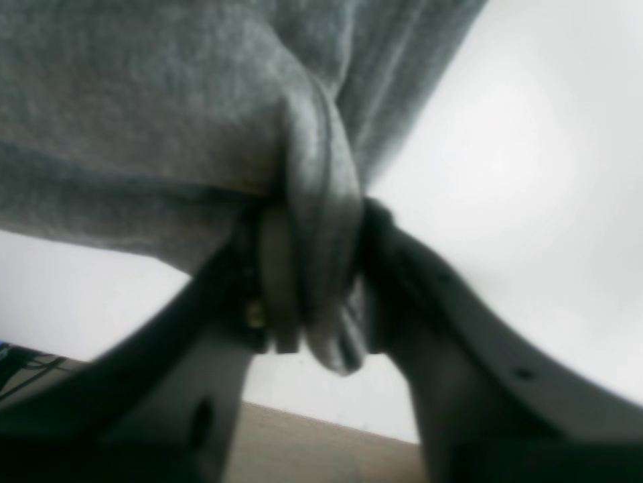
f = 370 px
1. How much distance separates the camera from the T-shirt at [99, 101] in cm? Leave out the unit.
9.3
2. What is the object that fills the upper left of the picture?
It is a piece of grey cloth.
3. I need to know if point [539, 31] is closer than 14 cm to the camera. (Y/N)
Y
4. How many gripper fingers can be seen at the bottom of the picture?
Two fingers
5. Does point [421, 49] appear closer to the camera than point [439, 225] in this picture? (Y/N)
Y
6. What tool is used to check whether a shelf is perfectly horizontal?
A spirit level
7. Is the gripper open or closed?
It is closed, pinching something between its fingers.
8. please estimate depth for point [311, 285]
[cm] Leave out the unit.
9.3
